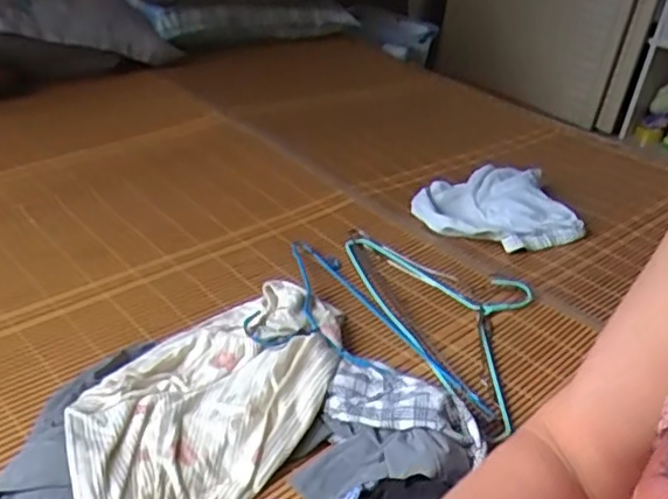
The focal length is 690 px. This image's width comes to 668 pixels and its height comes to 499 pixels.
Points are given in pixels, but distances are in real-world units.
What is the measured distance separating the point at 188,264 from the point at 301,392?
302mm

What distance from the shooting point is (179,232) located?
3.174ft

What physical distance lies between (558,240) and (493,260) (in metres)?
0.14

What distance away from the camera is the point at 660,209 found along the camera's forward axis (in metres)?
1.25

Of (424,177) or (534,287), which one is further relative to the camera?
(424,177)

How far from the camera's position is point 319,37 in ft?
5.45

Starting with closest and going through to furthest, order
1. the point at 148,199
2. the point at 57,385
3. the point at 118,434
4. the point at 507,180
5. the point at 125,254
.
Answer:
1. the point at 118,434
2. the point at 57,385
3. the point at 125,254
4. the point at 148,199
5. the point at 507,180

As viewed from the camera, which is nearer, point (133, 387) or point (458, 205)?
point (133, 387)

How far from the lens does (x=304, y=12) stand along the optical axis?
61.77 inches

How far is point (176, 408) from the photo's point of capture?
68.9 cm

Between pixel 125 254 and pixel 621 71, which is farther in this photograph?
pixel 621 71

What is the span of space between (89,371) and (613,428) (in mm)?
558

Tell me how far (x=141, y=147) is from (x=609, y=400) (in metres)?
0.94

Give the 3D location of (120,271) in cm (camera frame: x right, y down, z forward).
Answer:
(-27.6, 2.8, 89.8)

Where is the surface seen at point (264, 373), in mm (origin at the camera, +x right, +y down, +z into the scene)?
(-74, 132, 738)

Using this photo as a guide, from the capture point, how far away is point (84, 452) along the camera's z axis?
0.62 meters

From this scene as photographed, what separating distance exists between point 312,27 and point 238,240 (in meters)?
0.81

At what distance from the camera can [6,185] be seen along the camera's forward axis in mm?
1006

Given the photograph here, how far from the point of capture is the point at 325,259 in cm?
97.0

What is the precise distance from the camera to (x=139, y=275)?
898 mm

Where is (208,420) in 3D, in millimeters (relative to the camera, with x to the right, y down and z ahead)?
(-124, 169, 685)

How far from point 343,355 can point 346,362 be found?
0.02m

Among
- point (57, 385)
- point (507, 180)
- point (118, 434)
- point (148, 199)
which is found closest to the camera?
point (118, 434)
